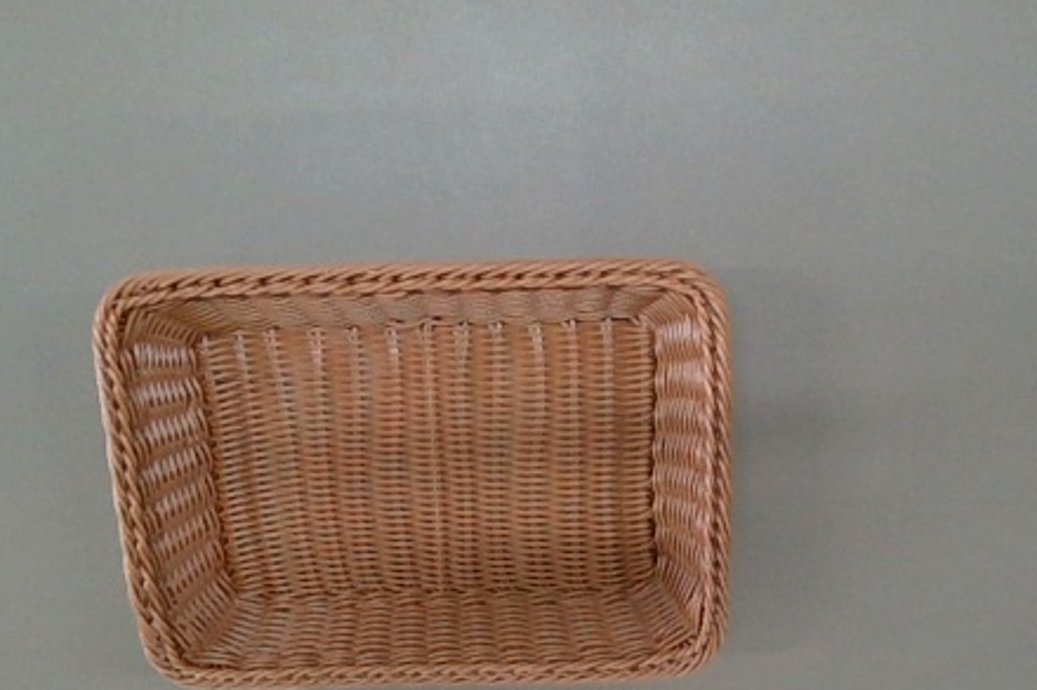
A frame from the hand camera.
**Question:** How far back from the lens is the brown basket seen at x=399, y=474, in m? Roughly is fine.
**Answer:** Approx. 0.57 m.

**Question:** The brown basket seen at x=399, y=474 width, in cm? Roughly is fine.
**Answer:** Approx. 24 cm.

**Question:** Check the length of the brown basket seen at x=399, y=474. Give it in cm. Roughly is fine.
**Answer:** Approx. 34 cm.

